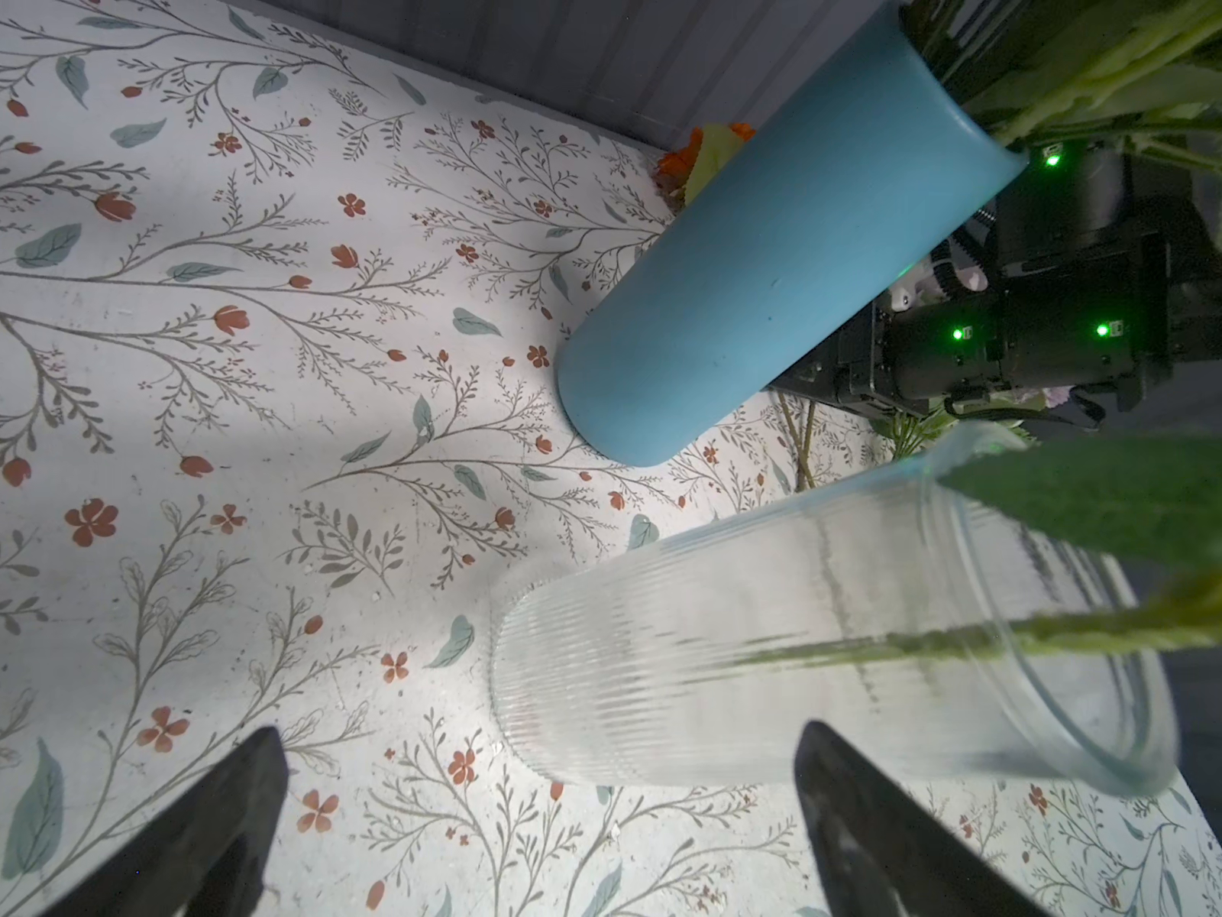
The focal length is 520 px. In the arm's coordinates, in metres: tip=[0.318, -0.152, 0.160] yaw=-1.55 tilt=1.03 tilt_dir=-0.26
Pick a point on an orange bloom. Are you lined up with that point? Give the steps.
Orange bloom: pixel (163, 730)
Going straight down, the gripper lands at: (382, 763)
Offset right in the image ~ -0.079 m
Offset up in the image ~ 0.011 m
Image right, in the arm's axes = (cos(yaw), sin(yaw)) = (cos(-1.55), sin(-1.55)) = (0.021, -1.000)
Image up, in the arm's axes = (-sin(yaw), cos(yaw)) = (1.000, 0.021)
Move = offset right * image right + offset up * image up = -0.079 * (0.021, -1.000) + 0.011 * (1.000, 0.021) = (0.009, 0.079) m
New position = tip + move = (0.318, -0.152) + (0.009, 0.079) = (0.327, -0.073) m
Distance to move = sqrt(0.009**2 + 0.079**2) = 0.080 m
Lined up (within 0.02 m)? 0.080 >= 0.02, so no
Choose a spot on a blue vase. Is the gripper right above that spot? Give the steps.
Blue vase: pixel (871, 166)
Going straight down, the gripper lands at: (382, 763)
Offset right in the image ~ 0.102 m
Offset up in the image ~ 0.163 m
Image right, in the arm's axes = (cos(yaw), sin(yaw)) = (cos(-1.55), sin(-1.55)) = (0.021, -1.000)
Image up, in the arm's axes = (-sin(yaw), cos(yaw)) = (1.000, 0.021)
Move = offset right * image right + offset up * image up = 0.102 * (0.021, -1.000) + 0.163 * (1.000, 0.021) = (0.165, -0.099) m
New position = tip + move = (0.318, -0.152) + (0.165, -0.099) = (0.483, -0.251) m
Distance to move = sqrt(0.165**2 + (-0.099)**2) = 0.192 m
Lined up (within 0.02 m)? 0.192 >= 0.02, so no
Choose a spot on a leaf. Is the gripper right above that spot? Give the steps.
Leaf: pixel (36, 826)
Going straight down, the gripper lands at: (382, 763)
Offset right in the image ~ -0.106 m
Offset up in the image ~ -0.016 m
Image right, in the arm's axes = (cos(yaw), sin(yaw)) = (cos(-1.55), sin(-1.55)) = (0.021, -1.000)
Image up, in the arm's axes = (-sin(yaw), cos(yaw)) = (1.000, 0.021)
Move = offset right * image right + offset up * image up = -0.106 * (0.021, -1.000) + (-0.016) * (1.000, 0.021) = (-0.018, 0.106) m
New position = tip + move = (0.318, -0.152) + (-0.018, 0.106) = (0.300, -0.046) m
Distance to move = sqrt((-0.018)**2 + 0.106**2) = 0.108 m
Lined up (within 0.02 m)? 0.108 >= 0.02, so no
